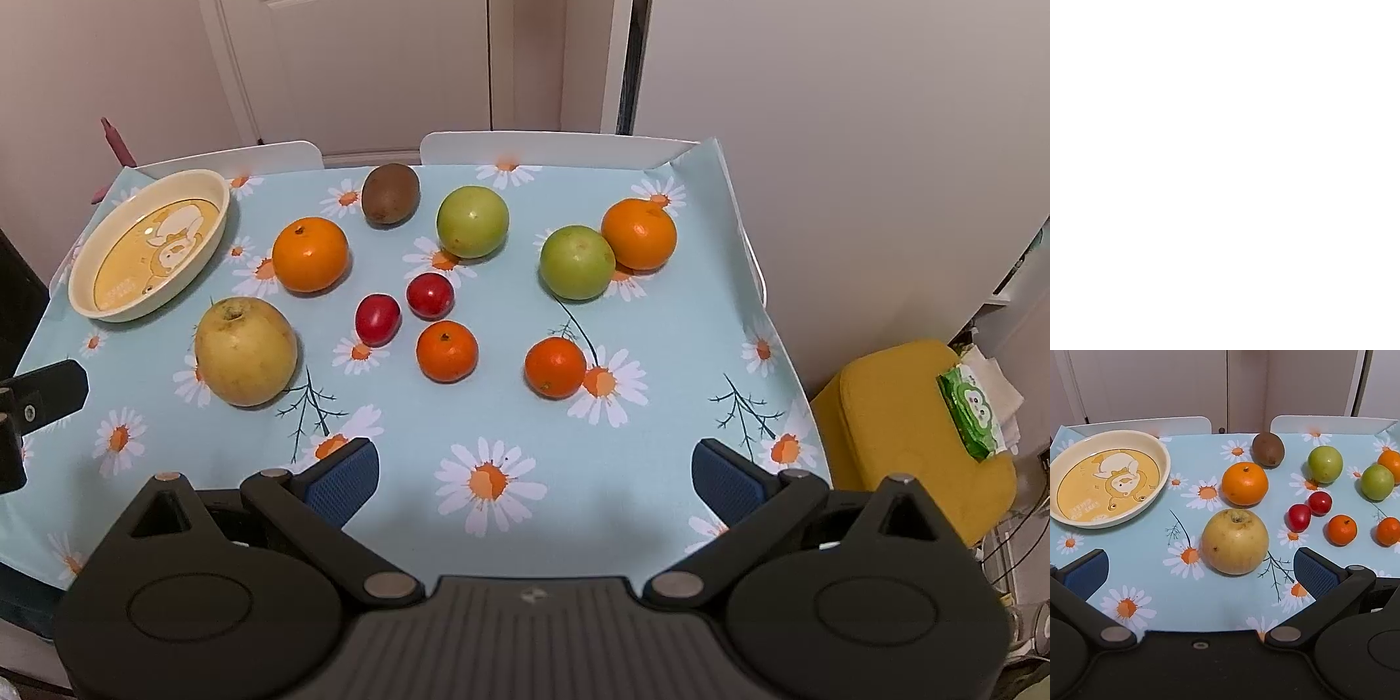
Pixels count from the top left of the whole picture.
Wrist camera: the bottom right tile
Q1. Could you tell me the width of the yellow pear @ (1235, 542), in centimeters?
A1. 7.3 cm or so.

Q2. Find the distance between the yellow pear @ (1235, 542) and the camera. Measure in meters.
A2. The depth is 0.284 m.

